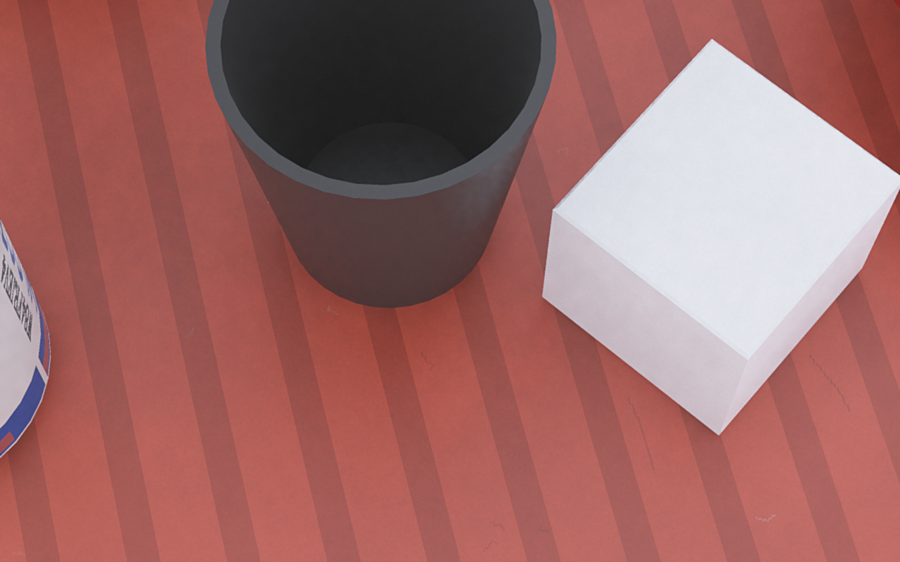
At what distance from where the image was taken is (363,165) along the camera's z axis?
48.6cm

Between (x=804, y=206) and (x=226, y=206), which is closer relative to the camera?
(x=804, y=206)

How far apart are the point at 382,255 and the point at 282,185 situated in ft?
0.11

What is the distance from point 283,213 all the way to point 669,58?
0.12m

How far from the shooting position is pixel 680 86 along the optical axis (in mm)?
444

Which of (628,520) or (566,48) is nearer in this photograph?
(628,520)

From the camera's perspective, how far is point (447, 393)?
468mm

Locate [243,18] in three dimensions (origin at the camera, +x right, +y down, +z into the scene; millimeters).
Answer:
(-42, -53, 425)

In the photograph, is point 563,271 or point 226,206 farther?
point 226,206

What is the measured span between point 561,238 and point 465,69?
0.05m

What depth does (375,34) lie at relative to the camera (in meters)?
0.46

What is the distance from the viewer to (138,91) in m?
0.50

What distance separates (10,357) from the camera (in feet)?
1.41

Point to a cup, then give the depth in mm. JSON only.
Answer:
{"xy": [383, 128], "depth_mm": 490}

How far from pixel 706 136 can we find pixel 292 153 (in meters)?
0.10

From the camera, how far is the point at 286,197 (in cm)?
41.7

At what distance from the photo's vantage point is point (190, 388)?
0.47 metres

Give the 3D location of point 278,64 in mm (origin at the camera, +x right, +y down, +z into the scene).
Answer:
(-37, -47, 449)
